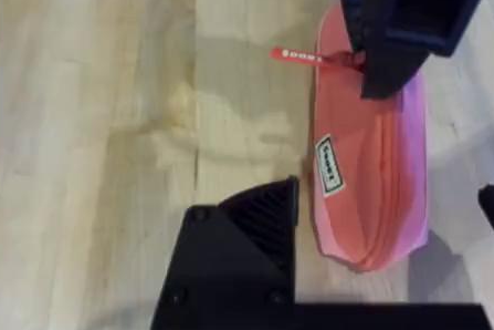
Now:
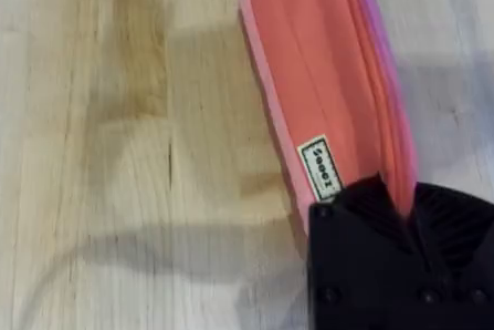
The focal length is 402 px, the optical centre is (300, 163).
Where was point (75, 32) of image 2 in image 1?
[121, 62]
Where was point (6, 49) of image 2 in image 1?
[63, 76]
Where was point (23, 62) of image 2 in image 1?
[77, 86]
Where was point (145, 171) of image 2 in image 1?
[174, 175]
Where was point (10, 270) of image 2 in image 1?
[53, 258]
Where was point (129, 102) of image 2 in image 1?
[163, 118]
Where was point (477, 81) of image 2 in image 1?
[474, 99]
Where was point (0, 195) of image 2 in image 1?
[50, 194]
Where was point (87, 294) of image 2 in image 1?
[119, 280]
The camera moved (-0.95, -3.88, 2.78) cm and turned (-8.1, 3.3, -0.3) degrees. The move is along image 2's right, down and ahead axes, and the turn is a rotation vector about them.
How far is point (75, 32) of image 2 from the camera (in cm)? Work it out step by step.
Same point in image 1: (121, 62)
Lens distortion: small
Without the rotation = (121, 62) rotated by (8.1, -3.3, 0.3) degrees = (84, -6)
Shift in y = -6 - 32 = -38 px
Pixels from centre = -6 - 163 = -169 px
Depth = (focal length * move down - pixels from centre * move ahead) / shift = (402 * (-3.88) - (-169) * 2.78) / (-38) = (-1559.76 - (-469.82)) / (-38) = -1089.94 / (-38) = 28.7 cm
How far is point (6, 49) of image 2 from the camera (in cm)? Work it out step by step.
Same point in image 1: (63, 76)
Lens distortion: small
Without the rotation = (63, 76) rotated by (8.1, -3.3, 0.3) degrees = (20, 8)
Shift in y = 8 - 49 = -41 px
Pixels from centre = 8 - 163 = -155 px
Depth = (focal length * move down - pixels from centre * move ahead) / shift = (402 * (-3.88) - (-155) * 2.78) / (-41) = (-1559.76 - (-430.9)) / (-41) = -1128.86 / (-41) = 27.5 cm
